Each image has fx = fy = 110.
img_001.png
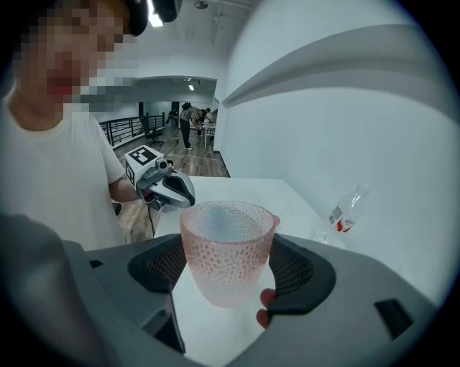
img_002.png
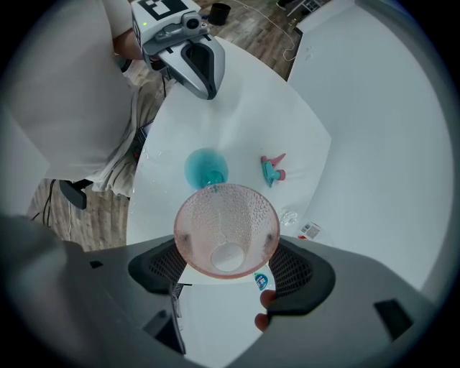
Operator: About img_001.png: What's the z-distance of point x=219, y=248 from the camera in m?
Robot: Estimated at 0.06m.
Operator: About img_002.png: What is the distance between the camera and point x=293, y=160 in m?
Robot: I'd say 0.32m.
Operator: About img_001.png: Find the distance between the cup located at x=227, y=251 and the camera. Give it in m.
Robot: It's about 0.06m away.
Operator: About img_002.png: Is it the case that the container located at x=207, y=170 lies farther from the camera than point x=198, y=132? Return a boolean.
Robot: False
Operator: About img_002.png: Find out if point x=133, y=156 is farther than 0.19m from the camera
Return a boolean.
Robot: True
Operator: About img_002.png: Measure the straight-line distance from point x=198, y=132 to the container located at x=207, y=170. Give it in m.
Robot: About 0.15m.
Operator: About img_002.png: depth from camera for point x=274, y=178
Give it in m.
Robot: Approximately 0.29m.
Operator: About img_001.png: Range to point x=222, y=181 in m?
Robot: Somewhere near 0.50m.
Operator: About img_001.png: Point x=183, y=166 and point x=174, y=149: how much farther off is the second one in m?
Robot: Roughly 0.94m.
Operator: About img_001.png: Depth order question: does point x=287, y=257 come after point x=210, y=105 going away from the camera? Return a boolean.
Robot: False
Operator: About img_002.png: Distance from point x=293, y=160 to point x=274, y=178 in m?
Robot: It comes to 0.11m.
